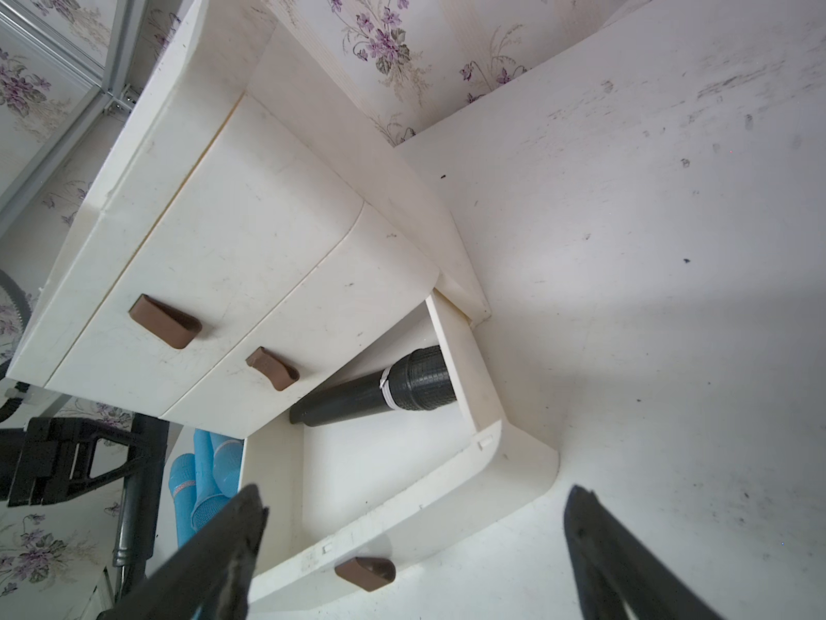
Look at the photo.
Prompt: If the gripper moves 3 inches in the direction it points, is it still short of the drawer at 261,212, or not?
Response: yes

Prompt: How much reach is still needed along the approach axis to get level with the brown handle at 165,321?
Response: 12.5 centimeters

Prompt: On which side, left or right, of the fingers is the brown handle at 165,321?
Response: left

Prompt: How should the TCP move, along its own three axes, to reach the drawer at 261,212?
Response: 8.2 centimeters to the left, then 4.7 centimeters up, then 12.9 centimeters forward

